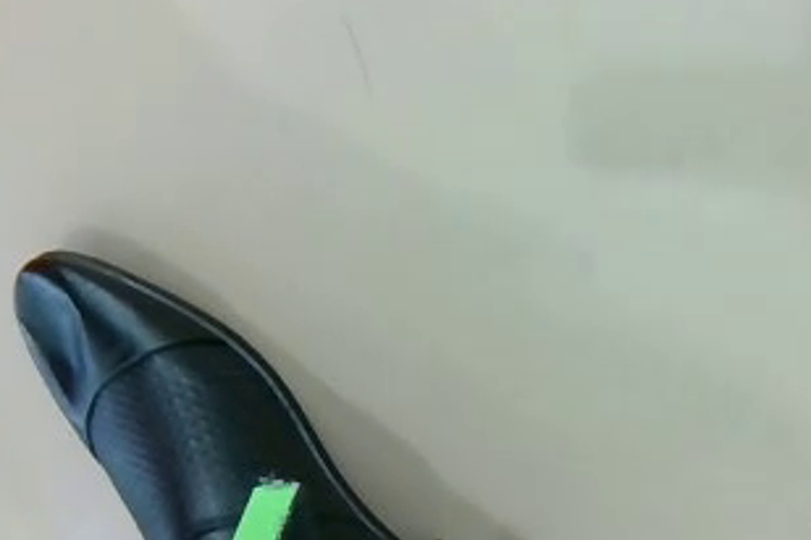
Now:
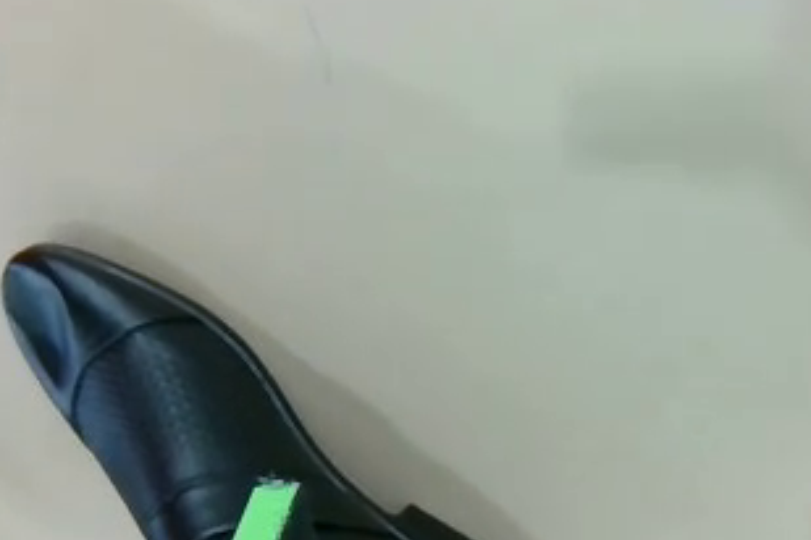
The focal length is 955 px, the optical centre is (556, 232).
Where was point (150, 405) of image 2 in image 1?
[168, 434]
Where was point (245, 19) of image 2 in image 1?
[279, 26]
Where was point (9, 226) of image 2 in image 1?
[22, 229]
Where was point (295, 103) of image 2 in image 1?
[331, 119]
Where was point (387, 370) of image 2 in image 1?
[419, 405]
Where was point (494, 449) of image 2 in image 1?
[529, 491]
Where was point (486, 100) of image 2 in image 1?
[539, 130]
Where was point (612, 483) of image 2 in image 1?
[651, 533]
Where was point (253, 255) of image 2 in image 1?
[281, 276]
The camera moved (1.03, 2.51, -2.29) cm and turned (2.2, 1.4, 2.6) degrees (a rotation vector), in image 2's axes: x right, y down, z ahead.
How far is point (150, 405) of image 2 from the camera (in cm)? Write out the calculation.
Match in image 1: (168, 434)
Lens distortion: too large to triangulate
Estimated depth ≈ 33.1 cm
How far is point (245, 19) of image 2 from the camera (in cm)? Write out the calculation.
Match in image 1: (279, 26)
Lens distortion: too large to triangulate
Estimated depth ≈ 34.3 cm
